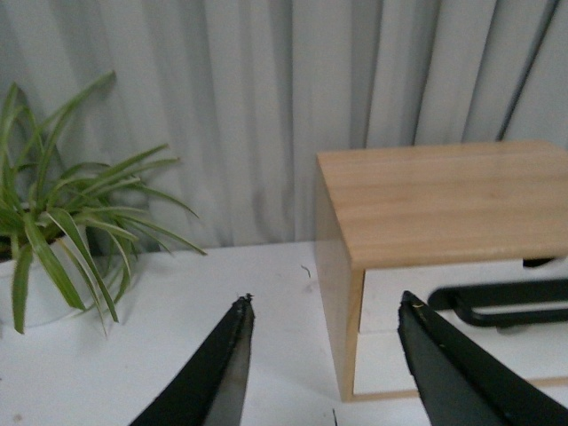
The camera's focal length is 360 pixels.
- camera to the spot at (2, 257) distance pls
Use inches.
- Close to 18.5 in.
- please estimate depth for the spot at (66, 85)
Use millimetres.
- 498 mm from the camera.
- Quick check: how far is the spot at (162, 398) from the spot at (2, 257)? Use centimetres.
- The distance is about 53.9 cm.
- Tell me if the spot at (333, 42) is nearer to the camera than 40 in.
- Yes.
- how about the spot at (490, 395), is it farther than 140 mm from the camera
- No.
